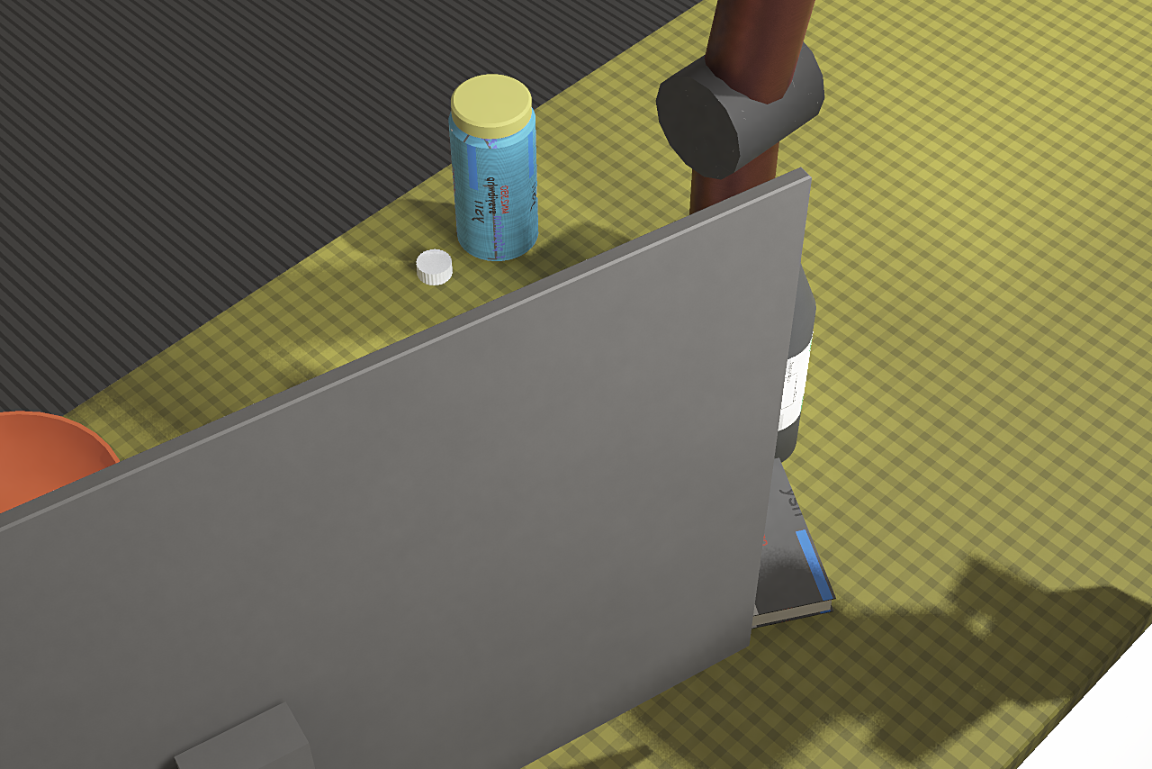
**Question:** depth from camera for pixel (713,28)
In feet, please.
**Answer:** approx. 3.8 feet

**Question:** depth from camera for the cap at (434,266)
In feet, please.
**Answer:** approx. 4.5 feet

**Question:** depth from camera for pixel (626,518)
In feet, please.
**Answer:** approx. 2.8 feet

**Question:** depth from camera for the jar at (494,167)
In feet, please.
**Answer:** approx. 4.3 feet

